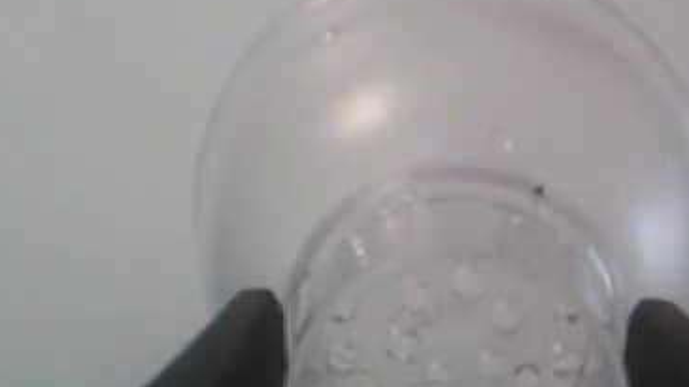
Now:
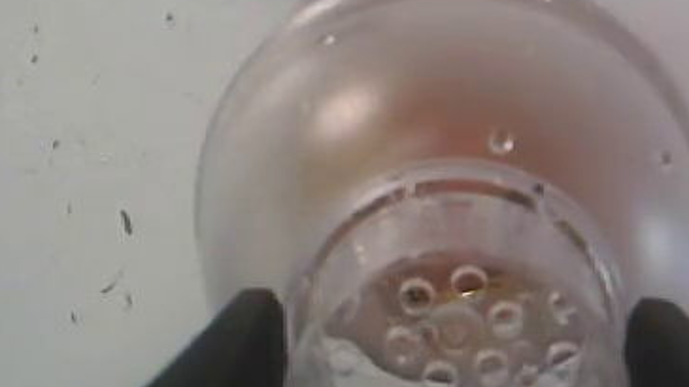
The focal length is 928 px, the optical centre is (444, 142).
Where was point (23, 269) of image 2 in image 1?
out of view
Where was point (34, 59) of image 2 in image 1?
out of view
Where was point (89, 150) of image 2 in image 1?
out of view
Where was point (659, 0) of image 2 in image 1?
out of view
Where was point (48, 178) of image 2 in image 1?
out of view
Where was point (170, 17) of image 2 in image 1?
out of view
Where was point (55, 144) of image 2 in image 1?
out of view
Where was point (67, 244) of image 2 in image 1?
out of view
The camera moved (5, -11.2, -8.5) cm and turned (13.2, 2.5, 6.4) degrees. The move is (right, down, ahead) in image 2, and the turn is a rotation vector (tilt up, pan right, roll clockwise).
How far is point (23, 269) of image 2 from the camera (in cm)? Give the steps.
In image 1: out of view, so can't triangulate
Depth by eye ≈ 32.5 cm
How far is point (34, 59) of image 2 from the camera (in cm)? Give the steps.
In image 1: out of view, so can't triangulate
Depth by eye ≈ 33.4 cm
